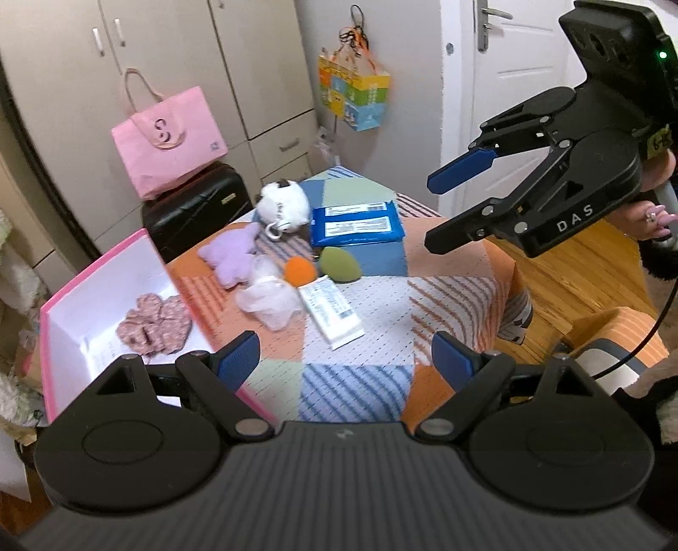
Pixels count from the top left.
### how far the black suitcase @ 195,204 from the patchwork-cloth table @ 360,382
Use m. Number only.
0.783

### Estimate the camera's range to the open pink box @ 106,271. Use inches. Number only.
13.5

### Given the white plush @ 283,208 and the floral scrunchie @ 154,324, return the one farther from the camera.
white plush

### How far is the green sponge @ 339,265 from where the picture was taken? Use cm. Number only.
39.1

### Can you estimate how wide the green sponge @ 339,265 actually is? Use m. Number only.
0.039

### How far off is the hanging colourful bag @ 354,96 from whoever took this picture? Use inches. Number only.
34.7

